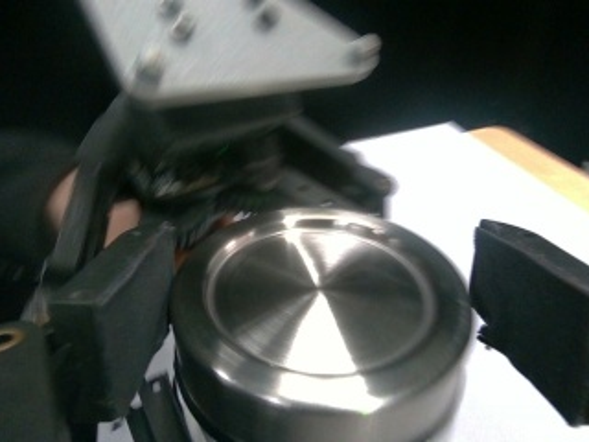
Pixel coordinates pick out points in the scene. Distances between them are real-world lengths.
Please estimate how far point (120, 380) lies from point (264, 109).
7.4 centimetres or so.

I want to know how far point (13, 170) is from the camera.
Maybe 22.1 centimetres.

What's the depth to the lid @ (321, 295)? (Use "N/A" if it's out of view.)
Approximately 8.3 centimetres.

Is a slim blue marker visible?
no

